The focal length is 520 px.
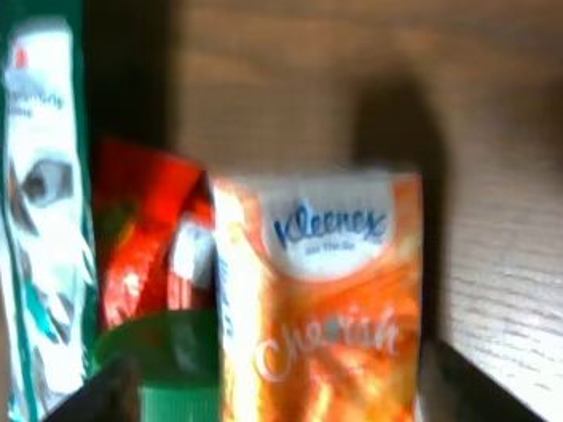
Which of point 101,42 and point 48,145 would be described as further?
point 101,42

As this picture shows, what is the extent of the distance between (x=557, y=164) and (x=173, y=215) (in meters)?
0.143

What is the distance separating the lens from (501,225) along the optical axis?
0.445ft

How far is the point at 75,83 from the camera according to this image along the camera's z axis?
19.3 centimetres

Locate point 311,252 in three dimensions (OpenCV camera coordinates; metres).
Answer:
(0.007, 0.010, 0.126)

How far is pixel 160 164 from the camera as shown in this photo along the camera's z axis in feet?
0.739

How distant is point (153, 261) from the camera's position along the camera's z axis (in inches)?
8.55

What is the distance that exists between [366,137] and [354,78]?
19 millimetres

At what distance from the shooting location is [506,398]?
7.1 cm

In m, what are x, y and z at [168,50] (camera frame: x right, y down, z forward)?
(-0.049, -0.070, 0.222)

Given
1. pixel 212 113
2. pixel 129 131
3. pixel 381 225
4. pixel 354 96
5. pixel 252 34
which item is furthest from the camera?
pixel 129 131

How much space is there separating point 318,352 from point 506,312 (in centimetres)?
5.1

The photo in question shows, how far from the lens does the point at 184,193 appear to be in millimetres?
214

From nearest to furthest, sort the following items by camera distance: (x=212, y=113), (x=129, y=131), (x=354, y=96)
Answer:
(x=354, y=96), (x=212, y=113), (x=129, y=131)

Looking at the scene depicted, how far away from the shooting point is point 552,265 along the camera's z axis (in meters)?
0.129

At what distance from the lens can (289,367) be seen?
0.129 metres

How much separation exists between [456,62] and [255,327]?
87mm

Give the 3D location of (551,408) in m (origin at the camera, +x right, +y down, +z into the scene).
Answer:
(0.068, 0.050, 0.133)

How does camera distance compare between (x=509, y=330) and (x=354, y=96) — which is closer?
(x=509, y=330)

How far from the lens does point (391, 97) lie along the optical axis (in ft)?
0.500

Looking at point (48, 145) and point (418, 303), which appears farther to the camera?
point (48, 145)

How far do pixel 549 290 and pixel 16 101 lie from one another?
21.8cm

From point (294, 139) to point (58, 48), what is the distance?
0.100m
